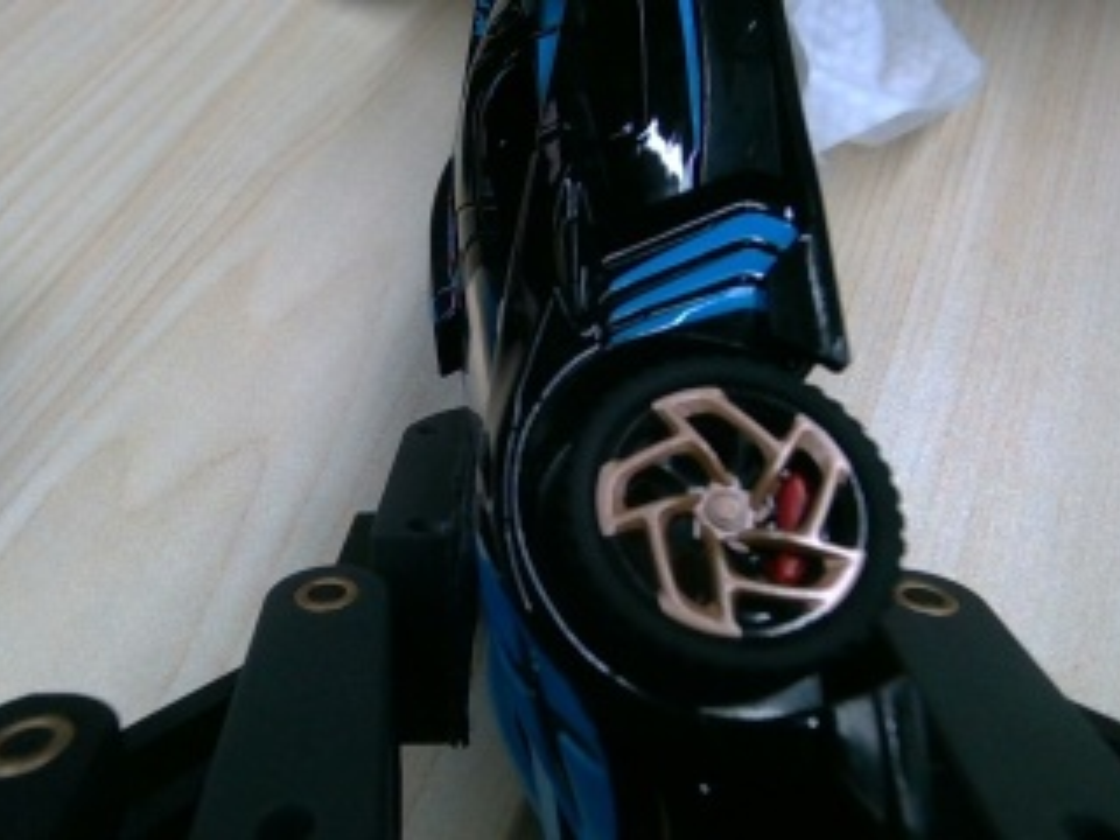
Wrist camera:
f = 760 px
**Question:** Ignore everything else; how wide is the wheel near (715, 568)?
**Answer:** 2.9 cm

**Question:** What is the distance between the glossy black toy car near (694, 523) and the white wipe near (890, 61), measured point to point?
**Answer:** 12.3 cm

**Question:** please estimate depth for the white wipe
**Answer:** 14.5 cm

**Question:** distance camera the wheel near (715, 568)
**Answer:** 6.6 cm

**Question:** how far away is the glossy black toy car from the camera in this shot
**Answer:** 6.8 cm

